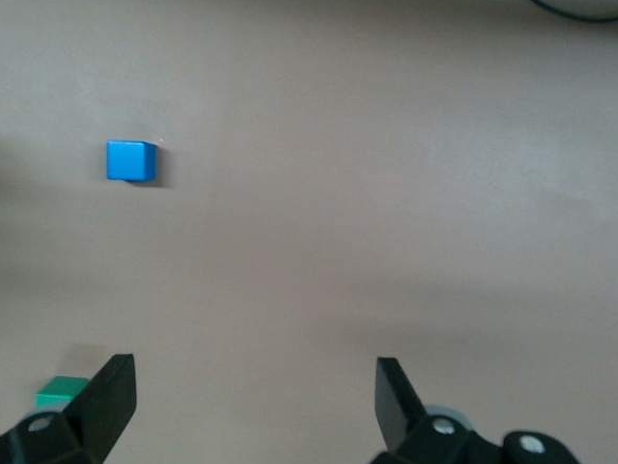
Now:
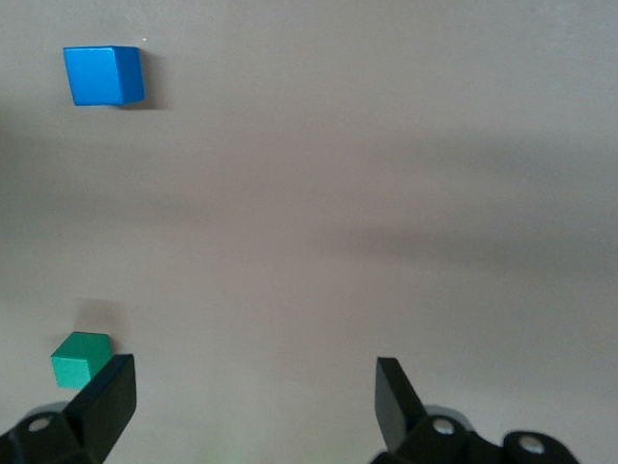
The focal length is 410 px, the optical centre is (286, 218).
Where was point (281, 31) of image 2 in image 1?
[257, 141]
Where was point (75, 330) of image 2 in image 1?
[58, 374]
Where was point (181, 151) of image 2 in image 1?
[177, 219]
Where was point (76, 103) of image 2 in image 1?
[109, 177]
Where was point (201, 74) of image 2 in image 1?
[199, 165]
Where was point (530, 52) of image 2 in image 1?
[417, 164]
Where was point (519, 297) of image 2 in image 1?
[428, 341]
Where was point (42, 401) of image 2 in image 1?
hidden
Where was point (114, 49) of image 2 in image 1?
[144, 144]
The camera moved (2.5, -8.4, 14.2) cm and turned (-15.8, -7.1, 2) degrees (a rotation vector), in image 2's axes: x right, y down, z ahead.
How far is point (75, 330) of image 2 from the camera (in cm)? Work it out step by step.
Match in image 1: (58, 374)
Lens distortion: small
Without the rotation = (58, 374) rotated by (15.8, 7.1, -2) degrees = (135, 255)
Disparity in y = 255 − 330 = -75 px
Pixels from centre = 255 − 218 = 37 px
Depth = (focal length × move down − pixels from centre × move ahead) / disparity = (410 × (-8.4) − 37 × 14.2) / (-75) = (-3444 − 525.4) / (-75) = -3969.4 / (-75) = 52.9 cm
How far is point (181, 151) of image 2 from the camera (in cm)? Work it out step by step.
Match in image 1: (177, 219)
Lens distortion: small
Without the rotation = (177, 219) rotated by (15.8, 7.1, -2) degrees = (225, 107)
Disparity in x = 225 − 181 = 44 px
Pixels from centre = 225 − 286 = -61 px
Depth = (focal length × move right − pixels from centre × move ahead) / disparity = (410 × 2.5 − (-61) × 14.2) / 44 = (1025 − (-866.2)) / 44 = 1891.2 / 44 = 43.0 cm
